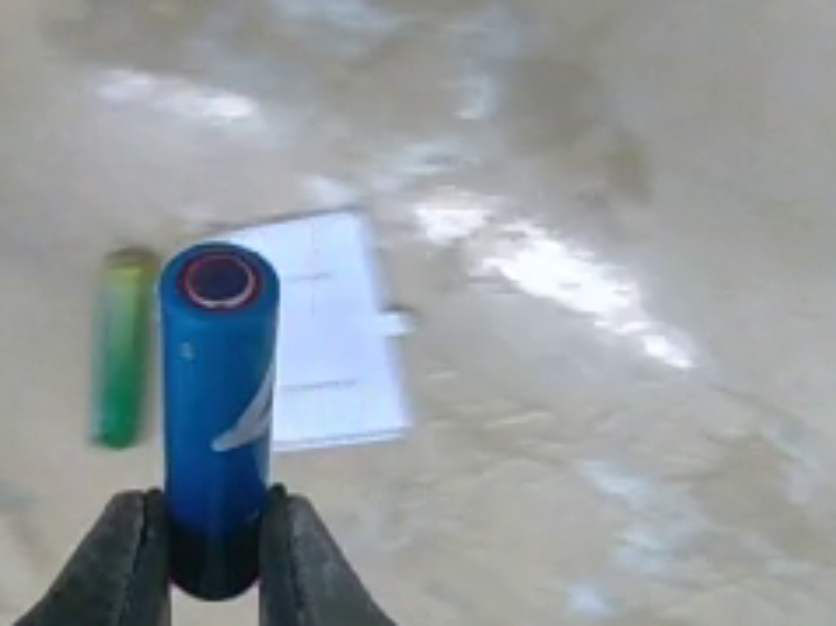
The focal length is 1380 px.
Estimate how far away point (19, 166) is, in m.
0.297
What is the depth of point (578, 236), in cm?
26.3
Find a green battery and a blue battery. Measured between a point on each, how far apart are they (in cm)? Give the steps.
Green battery: at (127, 274), depth ≈ 28.9 cm
Blue battery: at (215, 292), depth ≈ 11.7 cm
Difference across the image ≈ 2.3 cm
Depth difference = 28.9 - 11.7 = 17.2 cm
Straight-line distance = √(difference across the image² + depth difference²) = √(2.3² + 17.2²) = 17.4 cm
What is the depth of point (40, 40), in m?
0.286
